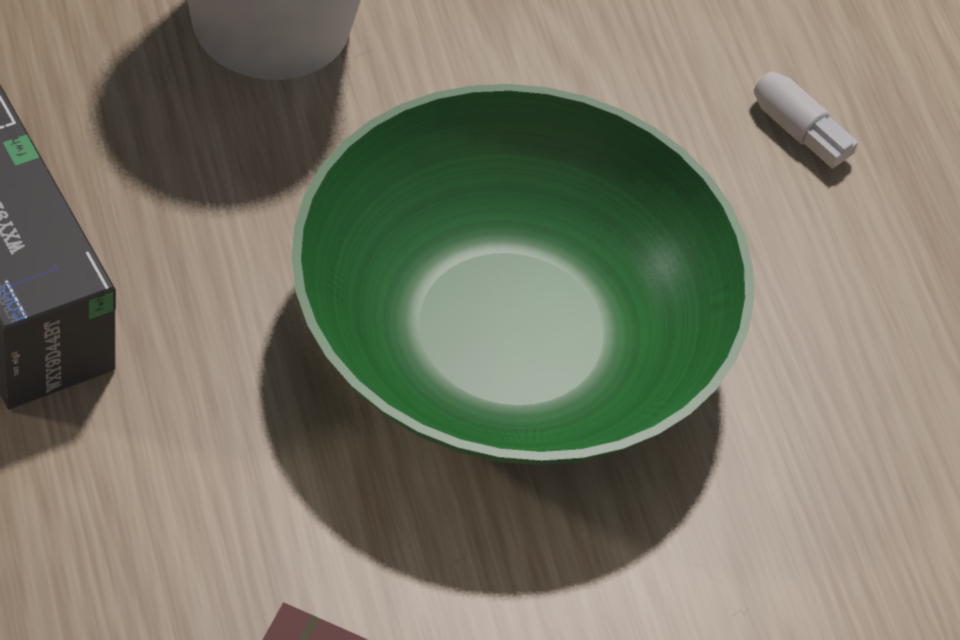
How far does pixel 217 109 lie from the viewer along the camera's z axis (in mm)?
967

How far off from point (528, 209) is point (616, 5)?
11.1 cm

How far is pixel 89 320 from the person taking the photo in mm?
868

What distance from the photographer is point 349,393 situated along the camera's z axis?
0.904 metres

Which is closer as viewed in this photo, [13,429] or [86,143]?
[13,429]

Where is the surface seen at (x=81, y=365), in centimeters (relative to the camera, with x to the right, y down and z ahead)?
(-12.9, 1.5, 88.6)

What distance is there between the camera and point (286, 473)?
2.898 ft

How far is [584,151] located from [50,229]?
0.618ft

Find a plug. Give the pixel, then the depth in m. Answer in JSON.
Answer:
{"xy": [804, 118], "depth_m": 0.977}

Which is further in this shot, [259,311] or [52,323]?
[259,311]

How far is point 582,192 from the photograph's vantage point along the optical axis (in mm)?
944

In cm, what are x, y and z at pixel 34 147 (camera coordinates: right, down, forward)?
(-14.5, -5.6, 88.9)

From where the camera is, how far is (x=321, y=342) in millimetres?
865

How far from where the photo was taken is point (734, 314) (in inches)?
35.23

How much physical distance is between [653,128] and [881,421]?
12.5cm

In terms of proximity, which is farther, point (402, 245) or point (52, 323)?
point (402, 245)

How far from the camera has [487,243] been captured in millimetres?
941

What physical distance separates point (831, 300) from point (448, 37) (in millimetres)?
172
